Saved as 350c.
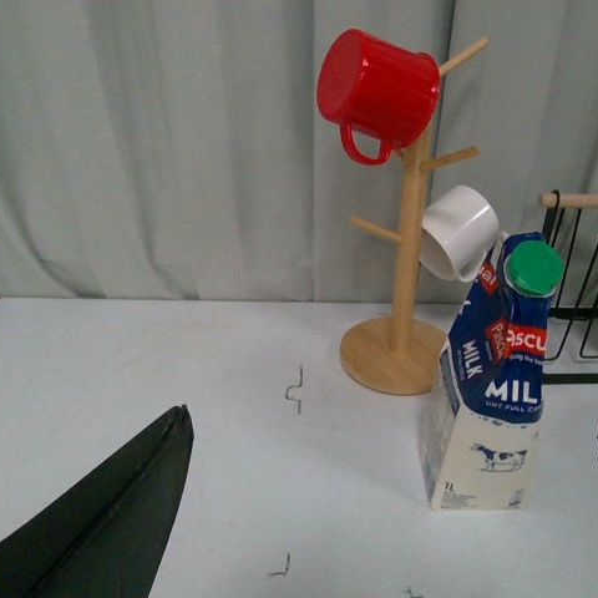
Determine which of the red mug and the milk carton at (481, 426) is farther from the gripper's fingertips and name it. the red mug
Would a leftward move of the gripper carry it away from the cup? yep
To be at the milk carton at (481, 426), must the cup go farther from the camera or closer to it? closer
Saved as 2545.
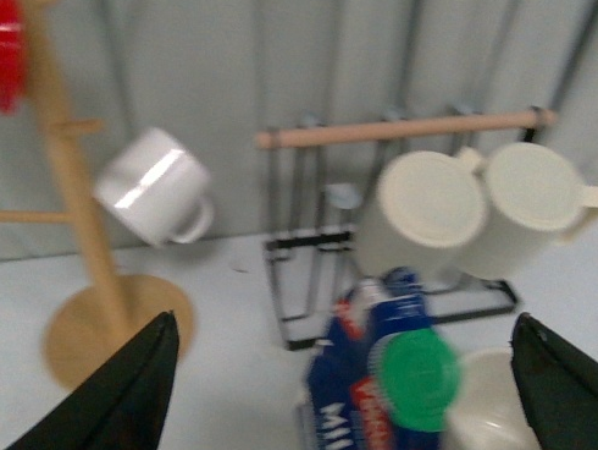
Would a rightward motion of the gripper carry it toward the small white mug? nope
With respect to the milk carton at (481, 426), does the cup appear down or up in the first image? up
